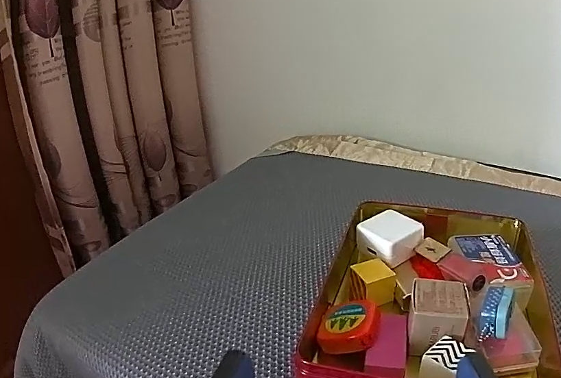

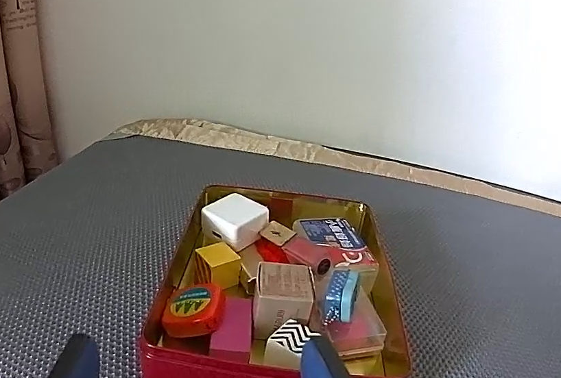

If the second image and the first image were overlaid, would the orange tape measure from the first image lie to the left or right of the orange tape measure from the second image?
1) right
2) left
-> 1
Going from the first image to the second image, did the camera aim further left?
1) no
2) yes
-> 1
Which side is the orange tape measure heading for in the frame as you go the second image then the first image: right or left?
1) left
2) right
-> 2
